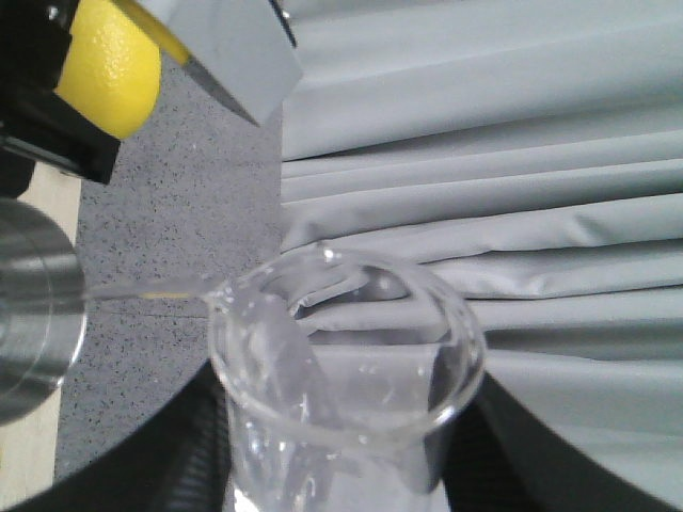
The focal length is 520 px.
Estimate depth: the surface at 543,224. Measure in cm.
54.9
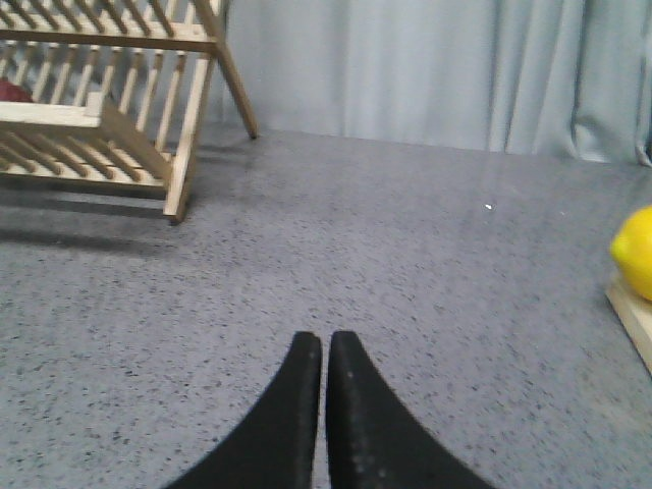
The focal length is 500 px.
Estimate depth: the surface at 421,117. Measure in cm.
68.2
